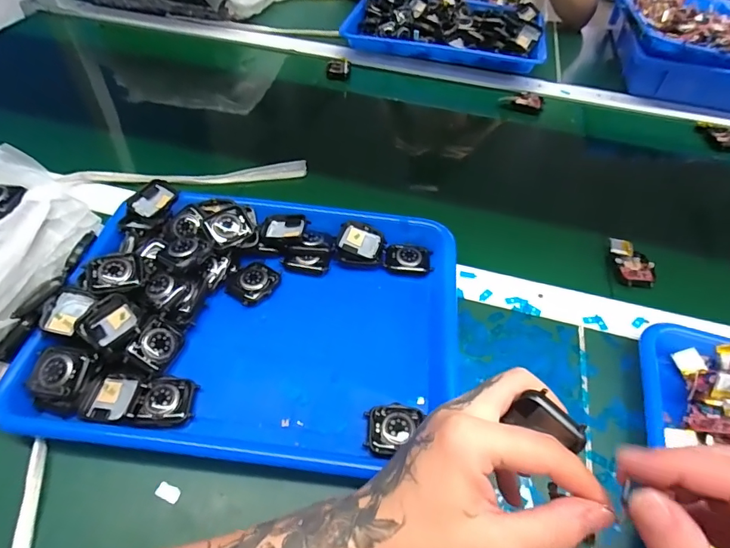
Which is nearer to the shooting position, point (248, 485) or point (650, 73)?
point (248, 485)

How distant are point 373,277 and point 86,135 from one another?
0.817m

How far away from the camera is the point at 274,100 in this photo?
7.397 ft

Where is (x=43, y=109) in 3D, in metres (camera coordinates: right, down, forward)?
(-0.623, -0.318, 0.854)

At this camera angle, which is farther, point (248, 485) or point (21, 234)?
point (21, 234)

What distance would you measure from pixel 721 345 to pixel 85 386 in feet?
1.672

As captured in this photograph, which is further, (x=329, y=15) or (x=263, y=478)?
(x=329, y=15)

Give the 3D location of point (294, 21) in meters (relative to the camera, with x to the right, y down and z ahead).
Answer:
(-0.137, -0.488, 0.855)

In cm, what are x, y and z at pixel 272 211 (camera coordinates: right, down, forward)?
(-9.3, -6.3, 44.1)

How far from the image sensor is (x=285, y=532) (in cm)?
22.4

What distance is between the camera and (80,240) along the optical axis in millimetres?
395

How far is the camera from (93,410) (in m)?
0.332

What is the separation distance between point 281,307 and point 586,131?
0.693m

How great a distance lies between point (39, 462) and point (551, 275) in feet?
3.430

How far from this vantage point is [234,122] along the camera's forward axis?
90.82 inches

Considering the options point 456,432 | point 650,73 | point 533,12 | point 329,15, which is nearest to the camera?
point 456,432

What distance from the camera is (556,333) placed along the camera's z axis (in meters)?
0.400

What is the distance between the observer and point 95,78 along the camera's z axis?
2.932 ft

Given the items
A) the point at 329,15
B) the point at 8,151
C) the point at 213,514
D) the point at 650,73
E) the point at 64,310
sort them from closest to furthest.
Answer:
the point at 213,514
the point at 64,310
the point at 8,151
the point at 650,73
the point at 329,15

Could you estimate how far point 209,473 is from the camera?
322 millimetres

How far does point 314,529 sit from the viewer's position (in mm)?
223

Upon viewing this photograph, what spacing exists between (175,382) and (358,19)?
2.184 feet

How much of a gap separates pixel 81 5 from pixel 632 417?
1011mm
